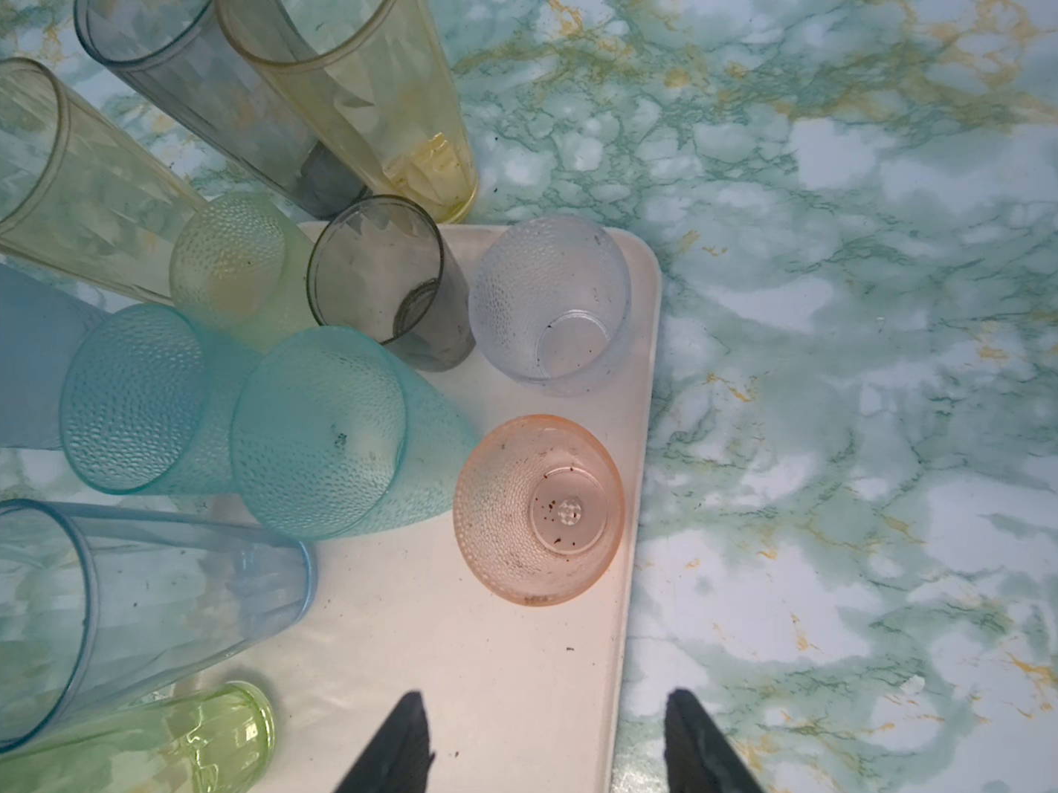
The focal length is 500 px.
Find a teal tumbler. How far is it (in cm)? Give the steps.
Location: (159, 373)
Edge pixels: (137, 493), (175, 310)
Apparent size = √((175 - 137)² + (493 - 310)²) = 187 px
Actual size ≈ 7.5 cm
Depth = focal length · actual size / apparent size = 500 · 7.5 / 187 = 20.1 cm
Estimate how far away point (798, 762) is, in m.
0.243
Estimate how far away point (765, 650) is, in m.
0.253
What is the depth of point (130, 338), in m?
0.221
